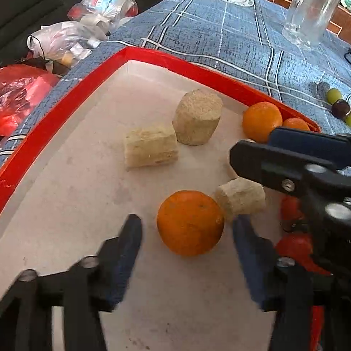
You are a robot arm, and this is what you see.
Between the surface at column 138, row 82 and the red-rimmed tray at column 0, row 192, the distance is 14.6 centimeters.
Of the surface at column 138, row 82 and the orange at column 189, row 227, the one sitting further away is the surface at column 138, row 82.
Ranking the surface at column 290, row 103 and the surface at column 165, row 305 by depth, the farther comes out as the surface at column 290, row 103.
Measured from the camera, the surface at column 17, row 54 sits behind the surface at column 200, row 41 by 31.2 centimeters.
When the surface at column 191, row 81 and the red-rimmed tray at column 0, row 192 are compared by camera distance, the farther is the surface at column 191, row 81.
The camera is separated from the surface at column 74, row 248 by 11.6 centimeters.
